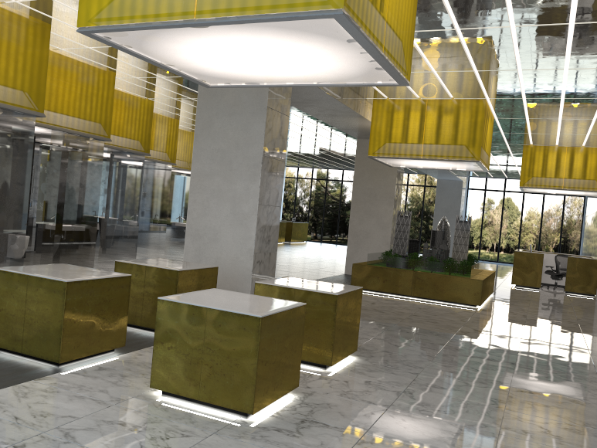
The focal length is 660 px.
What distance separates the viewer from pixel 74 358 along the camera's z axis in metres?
8.21

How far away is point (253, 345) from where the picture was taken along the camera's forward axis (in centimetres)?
710

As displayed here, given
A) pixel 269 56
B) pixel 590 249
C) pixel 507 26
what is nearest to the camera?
pixel 269 56

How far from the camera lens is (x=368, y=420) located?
7.89 m

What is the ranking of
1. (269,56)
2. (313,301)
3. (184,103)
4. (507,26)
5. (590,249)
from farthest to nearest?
1. (590,249)
2. (184,103)
3. (507,26)
4. (313,301)
5. (269,56)

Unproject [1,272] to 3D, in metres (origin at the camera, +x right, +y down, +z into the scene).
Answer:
(-3.93, 0.66, 8.24)

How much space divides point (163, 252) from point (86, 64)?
11.9 meters

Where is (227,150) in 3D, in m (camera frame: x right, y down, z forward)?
(-1.48, -1.55, 13.85)

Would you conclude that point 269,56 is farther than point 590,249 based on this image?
No

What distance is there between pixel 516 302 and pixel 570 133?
661cm

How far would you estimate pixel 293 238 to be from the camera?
161 ft

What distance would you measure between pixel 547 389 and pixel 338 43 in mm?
6428

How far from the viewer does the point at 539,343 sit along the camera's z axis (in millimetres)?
15353

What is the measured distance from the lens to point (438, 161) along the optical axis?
21.0 metres

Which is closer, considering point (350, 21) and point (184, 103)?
point (350, 21)

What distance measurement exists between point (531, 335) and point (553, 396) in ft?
20.0

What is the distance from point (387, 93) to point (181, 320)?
14.0 meters

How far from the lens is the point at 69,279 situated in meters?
8.06

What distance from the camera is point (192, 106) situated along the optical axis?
24746 mm

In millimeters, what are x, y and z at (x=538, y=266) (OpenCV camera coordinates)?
(9435, 1686, 29727)

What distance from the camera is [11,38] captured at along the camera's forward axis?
12457 millimetres

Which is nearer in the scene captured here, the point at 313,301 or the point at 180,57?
the point at 180,57

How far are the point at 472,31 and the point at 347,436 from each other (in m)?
8.68
